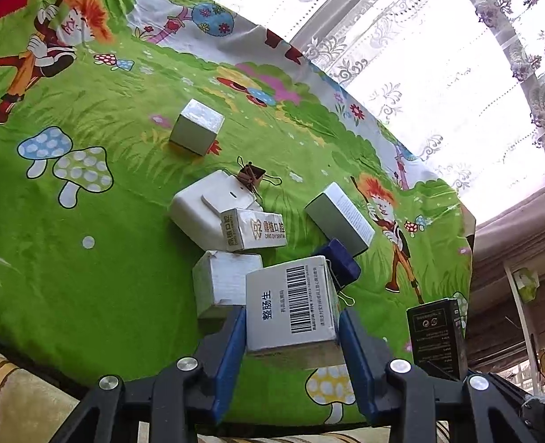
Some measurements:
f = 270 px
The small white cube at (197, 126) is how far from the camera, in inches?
roughly 9.9 inches
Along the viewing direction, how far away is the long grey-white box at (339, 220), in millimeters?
roughly 307 millimeters
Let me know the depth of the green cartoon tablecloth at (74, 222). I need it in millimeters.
roughly 164 millimeters
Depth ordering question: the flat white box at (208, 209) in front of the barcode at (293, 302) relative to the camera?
nope
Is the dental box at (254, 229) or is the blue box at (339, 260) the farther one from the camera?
the blue box
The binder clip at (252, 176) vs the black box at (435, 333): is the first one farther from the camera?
yep
